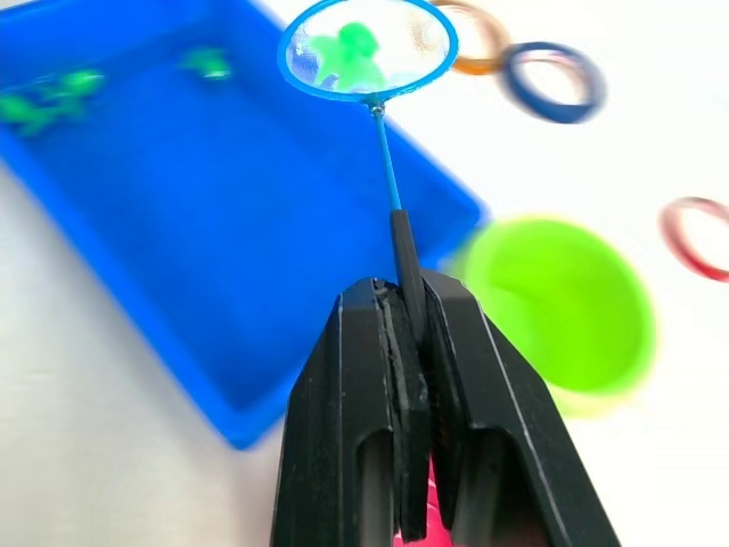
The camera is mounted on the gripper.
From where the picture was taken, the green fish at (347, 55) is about 19.4 cm away.
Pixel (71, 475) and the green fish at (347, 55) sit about 23.1 cm from each other.
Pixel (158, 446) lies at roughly 21.6 cm from the camera.
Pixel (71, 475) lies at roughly 20.5 cm from the camera.
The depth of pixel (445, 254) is 24.8 cm.
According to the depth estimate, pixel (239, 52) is 32.4 cm from the camera.
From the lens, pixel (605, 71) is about 46.9 cm away.
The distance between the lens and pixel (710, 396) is 29.5 cm.
